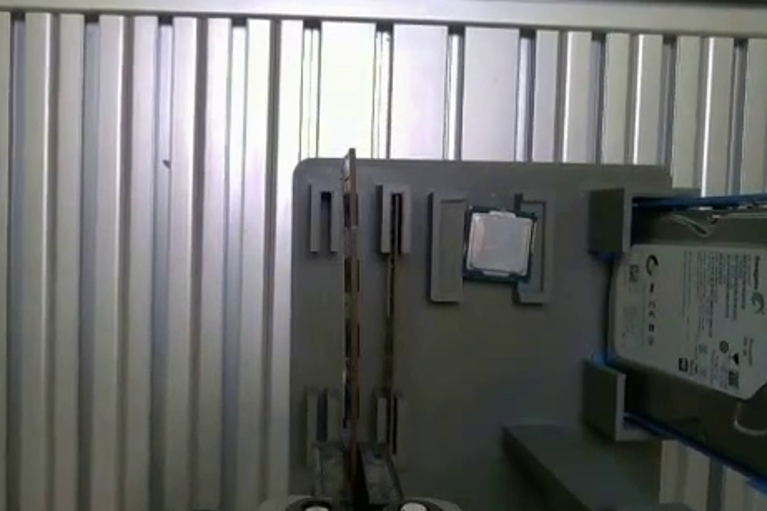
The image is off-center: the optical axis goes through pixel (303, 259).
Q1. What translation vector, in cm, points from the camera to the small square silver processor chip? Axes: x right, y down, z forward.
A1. (10.2, -1.3, 34.1)

